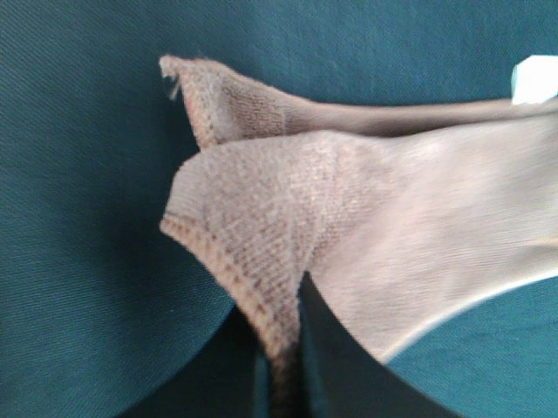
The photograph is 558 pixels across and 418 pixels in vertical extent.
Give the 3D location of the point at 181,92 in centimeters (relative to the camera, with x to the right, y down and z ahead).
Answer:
(-5.1, -5.2, 23.1)

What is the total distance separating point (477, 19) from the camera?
280 millimetres

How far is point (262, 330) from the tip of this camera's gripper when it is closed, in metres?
0.04

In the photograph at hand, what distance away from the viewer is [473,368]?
29.6 cm

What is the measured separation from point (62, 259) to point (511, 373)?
30.1 centimetres

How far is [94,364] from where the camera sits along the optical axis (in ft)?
0.76

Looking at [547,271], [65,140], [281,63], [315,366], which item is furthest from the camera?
[547,271]

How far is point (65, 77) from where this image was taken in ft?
0.71

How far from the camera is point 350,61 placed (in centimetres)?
25.8

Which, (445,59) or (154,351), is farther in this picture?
(445,59)

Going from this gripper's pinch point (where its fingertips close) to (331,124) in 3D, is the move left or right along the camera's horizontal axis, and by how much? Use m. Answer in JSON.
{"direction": "right", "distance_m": 0.032}

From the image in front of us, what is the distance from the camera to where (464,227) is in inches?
10.94

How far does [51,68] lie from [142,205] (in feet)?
0.27

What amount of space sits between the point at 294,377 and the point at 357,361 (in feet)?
0.06

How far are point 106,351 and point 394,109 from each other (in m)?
0.21

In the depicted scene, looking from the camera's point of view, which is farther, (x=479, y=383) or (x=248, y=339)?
(x=479, y=383)

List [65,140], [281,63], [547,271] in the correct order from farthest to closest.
1. [547,271]
2. [281,63]
3. [65,140]

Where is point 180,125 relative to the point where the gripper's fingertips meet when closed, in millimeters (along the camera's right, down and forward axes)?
(-53, -67, 113)

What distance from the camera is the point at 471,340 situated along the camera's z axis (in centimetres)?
29.3

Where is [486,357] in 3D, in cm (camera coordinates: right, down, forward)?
(14.3, 11.5, 29.8)

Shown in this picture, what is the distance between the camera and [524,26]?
0.29 meters

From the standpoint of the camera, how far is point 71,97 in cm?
21.8

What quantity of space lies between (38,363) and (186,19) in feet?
0.64

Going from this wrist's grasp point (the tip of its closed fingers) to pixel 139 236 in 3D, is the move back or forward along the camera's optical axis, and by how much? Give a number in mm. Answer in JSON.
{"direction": "forward", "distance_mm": 110}

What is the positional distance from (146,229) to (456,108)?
20.3 cm

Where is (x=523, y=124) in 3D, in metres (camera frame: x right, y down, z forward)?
(0.162, -0.043, 0.286)

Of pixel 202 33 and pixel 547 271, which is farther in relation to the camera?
pixel 547 271
